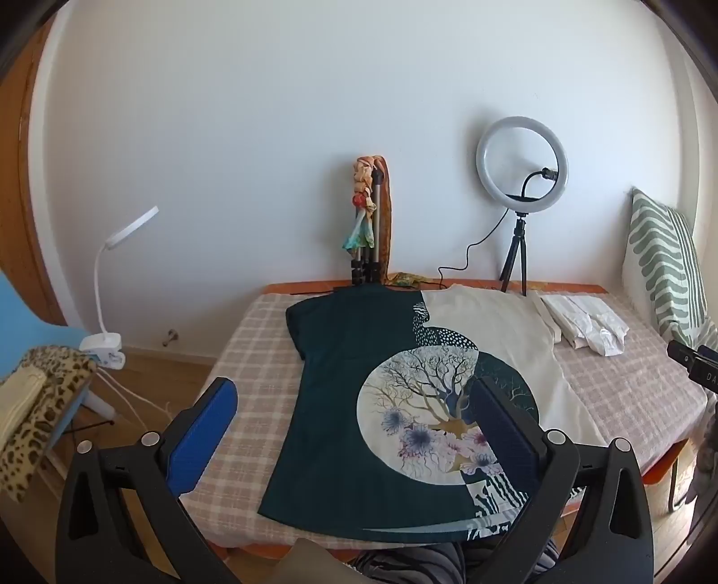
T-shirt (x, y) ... (341, 404)
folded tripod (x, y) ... (377, 224)
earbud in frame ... no
